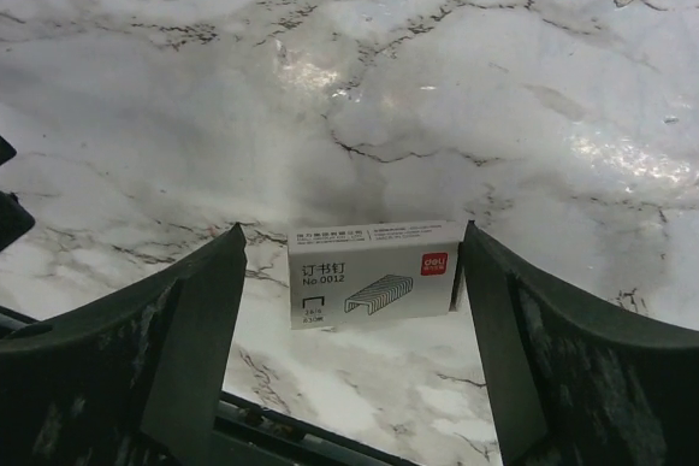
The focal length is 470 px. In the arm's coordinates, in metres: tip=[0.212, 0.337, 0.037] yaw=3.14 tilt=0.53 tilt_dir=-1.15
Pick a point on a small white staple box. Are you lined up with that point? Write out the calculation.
Small white staple box: pixel (354, 273)
Spot straight below the gripper: (353, 241)
Gap right in the picture ≈ 0.001 m
Gap up in the picture ≈ -0.010 m
Picture right, in the arm's axes = (cos(yaw), sin(yaw)) = (cos(3.14), sin(3.14)) = (-1.000, 0.002)
Picture up, in the arm's axes = (-sin(yaw), cos(yaw)) = (-0.002, -1.000)
Move = gap right × picture right + gap up × picture up = 0.001 × (-1.000, 0.002) + (-0.010) × (-0.002, -1.000) = (-0.001, 0.010) m
Goal = tip + move = (0.212, 0.337) + (-0.001, 0.010) = (0.211, 0.347) m
Distance to move = √((-0.001)² + 0.010²) = 0.010 m
Lined up (within 0.02 m)? 0.010 < 0.02, so yes
